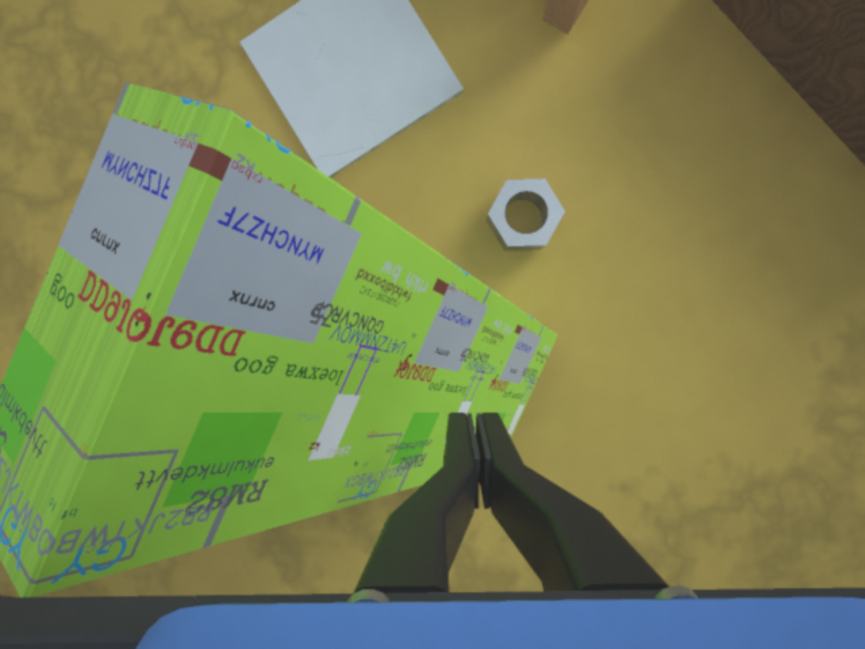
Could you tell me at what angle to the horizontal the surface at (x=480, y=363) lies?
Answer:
64 deg.
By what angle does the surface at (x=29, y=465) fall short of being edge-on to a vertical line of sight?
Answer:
64 deg.
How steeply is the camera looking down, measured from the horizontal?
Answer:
87 deg.
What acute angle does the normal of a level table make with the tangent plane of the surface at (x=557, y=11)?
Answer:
0 deg.
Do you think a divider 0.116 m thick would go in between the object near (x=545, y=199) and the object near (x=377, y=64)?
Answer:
No.
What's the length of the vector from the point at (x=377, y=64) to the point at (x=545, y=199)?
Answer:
0.113 m.
